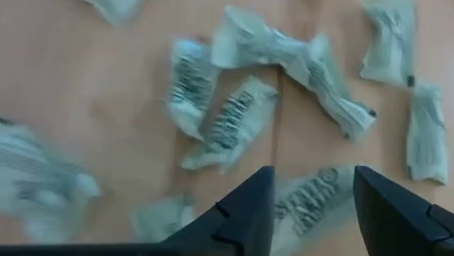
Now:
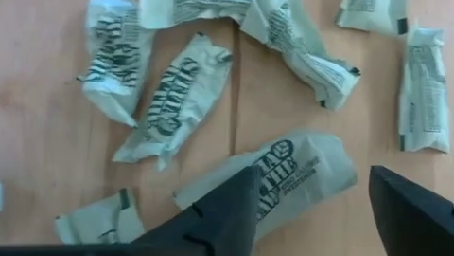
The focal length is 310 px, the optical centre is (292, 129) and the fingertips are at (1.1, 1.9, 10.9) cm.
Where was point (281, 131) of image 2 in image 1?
[313, 156]
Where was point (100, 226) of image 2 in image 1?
[167, 218]
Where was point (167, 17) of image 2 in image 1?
[233, 60]
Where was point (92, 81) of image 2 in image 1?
[175, 102]
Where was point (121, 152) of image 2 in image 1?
[187, 160]
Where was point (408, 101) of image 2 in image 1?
[414, 140]
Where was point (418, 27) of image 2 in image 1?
[422, 83]
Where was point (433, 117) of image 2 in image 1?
[435, 153]
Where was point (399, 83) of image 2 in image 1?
[407, 125]
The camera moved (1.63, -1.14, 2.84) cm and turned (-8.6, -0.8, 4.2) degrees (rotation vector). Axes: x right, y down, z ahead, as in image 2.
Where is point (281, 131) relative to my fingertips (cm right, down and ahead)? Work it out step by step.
In image 1: (313, 156)
Lens distortion: small
With the camera's turn undone = (313, 156) rotated by (8.6, 0.8, -4.2) degrees = (318, 108)
Parallax in x = 318 - 281 = 37 px
Pixels from centre = 318 - 292 = 26 px
Depth = (focal length * move right - pixels from centre * move ahead) / parallax = (310 * 1.63 - 26 * 2.84) / 37 = (505.3 - 73.84) / 37 = 431.46 / 37 = 11.7 cm
Right of the camera = (x - centre x) * depth / focal length = (281 - 292) * 11.7 / 310 = -0.4 cm
Down from the camera = (y - centre y) * depth / focal length = (131 - 129) * 11.7 / 310 = 0.1 cm
From the fingertips = (right, down, depth) - fingertips = (-0.4, 0.1, 11.7) - (1.1, 1.9, 10.9) = (-1.5, -1.8, 0.8) cm
If I closed now, would that point be between the fingertips? maybe
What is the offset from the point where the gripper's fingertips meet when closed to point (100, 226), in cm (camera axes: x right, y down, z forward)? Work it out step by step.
In image 1: (167, 218)
Lens distortion: small
With the camera's turn undone = (167, 218) rotated by (8.6, 0.8, -4.2) degrees = (181, 177)
Parallax in x = 181 - 100 = 81 px
Pixels from centre = 181 - 292 = -111 px
Depth = (focal length * move right - pixels from centre * move ahead) / parallax = (310 * 1.63 - (-111) * 2.84) / 81 = (505.3 - (-315.24)) / 81 = 820.54 / 81 = 10.1 cm
Right of the camera = (x - centre x) * depth / focal length = (100 - 292) * 10.1 / 310 = -6.3 cm
Down from the camera = (y - centre y) * depth / focal length = (226 - 129) * 10.1 / 310 = 3.2 cm
From the fingertips = (right, down, depth) - fingertips = (-6.3, 3.2, 10.1) - (1.1, 1.9, 10.9) = (-7.4, 1.3, -0.8) cm
If I closed now, would that point be between the fingertips? no
